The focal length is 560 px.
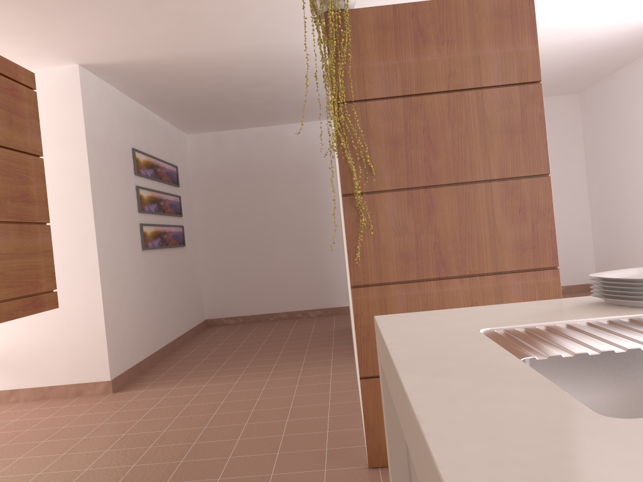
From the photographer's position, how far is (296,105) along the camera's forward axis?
616 centimetres

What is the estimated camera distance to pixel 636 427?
23.6 inches

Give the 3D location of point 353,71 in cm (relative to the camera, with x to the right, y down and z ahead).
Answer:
(14, -74, 241)

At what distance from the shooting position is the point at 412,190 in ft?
7.90

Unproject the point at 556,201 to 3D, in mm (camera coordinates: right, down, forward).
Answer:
(2965, -504, 7040)

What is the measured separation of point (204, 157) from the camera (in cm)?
718

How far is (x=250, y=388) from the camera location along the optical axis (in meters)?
3.96

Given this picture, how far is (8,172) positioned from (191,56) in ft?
6.94

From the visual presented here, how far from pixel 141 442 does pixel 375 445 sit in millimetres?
1388

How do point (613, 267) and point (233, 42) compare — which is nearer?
point (233, 42)

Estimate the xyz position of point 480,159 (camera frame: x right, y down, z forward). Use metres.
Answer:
(0.69, -0.35, 2.40)

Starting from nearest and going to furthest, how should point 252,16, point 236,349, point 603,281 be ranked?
1. point 603,281
2. point 252,16
3. point 236,349

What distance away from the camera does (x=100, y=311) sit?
13.8 feet

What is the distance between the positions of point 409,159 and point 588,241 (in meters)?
5.52

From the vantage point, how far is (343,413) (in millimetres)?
3207

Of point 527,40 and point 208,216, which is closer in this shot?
point 527,40

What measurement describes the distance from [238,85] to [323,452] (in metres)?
3.59

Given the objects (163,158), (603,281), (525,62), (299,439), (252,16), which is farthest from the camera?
(163,158)

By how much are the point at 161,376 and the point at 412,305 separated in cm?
291

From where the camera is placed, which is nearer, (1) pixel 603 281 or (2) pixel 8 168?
(1) pixel 603 281

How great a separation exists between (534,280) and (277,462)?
143cm

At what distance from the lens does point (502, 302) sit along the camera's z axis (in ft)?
7.88

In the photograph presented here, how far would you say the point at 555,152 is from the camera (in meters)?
7.03
